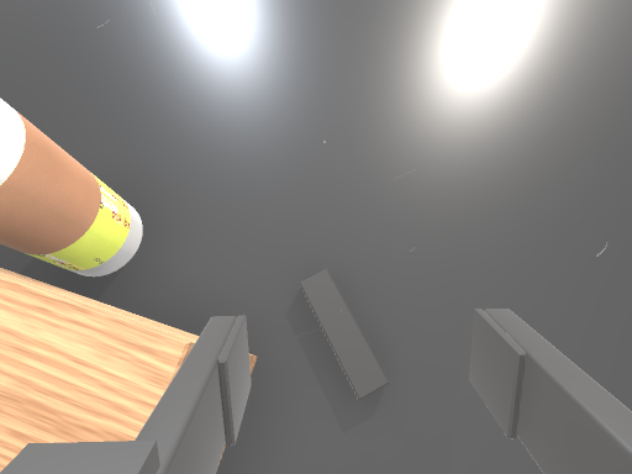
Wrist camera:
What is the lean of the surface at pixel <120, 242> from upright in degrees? 1°
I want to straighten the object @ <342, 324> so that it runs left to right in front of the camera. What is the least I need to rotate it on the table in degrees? 63°
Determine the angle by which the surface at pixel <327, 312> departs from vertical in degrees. 90°
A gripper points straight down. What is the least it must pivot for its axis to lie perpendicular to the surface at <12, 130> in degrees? 90°
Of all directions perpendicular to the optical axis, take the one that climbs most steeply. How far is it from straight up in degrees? 70°
